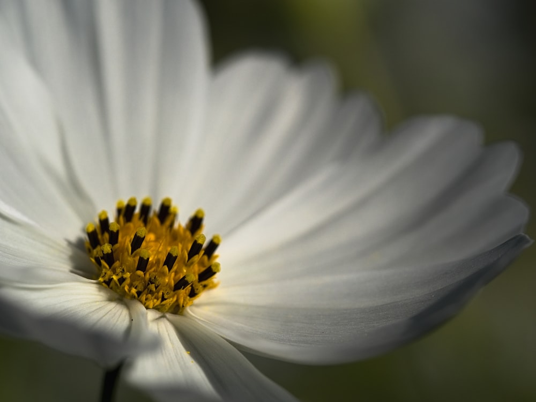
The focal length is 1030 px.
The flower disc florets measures 1.4 cm across.
